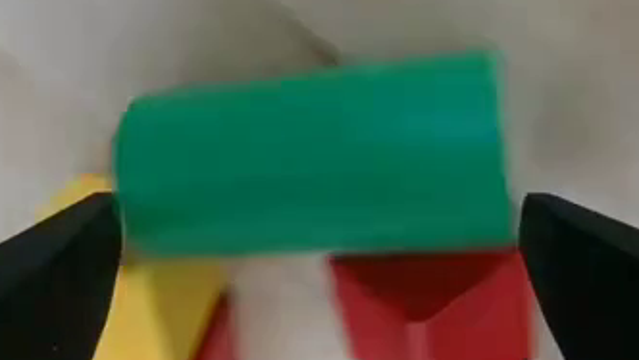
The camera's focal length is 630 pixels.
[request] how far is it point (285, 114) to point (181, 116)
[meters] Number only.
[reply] 0.02
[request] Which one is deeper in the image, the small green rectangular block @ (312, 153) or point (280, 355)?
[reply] point (280, 355)
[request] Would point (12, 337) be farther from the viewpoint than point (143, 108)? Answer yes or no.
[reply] no
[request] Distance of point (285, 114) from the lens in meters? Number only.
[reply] 0.10
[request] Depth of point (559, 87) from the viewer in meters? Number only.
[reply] 0.11
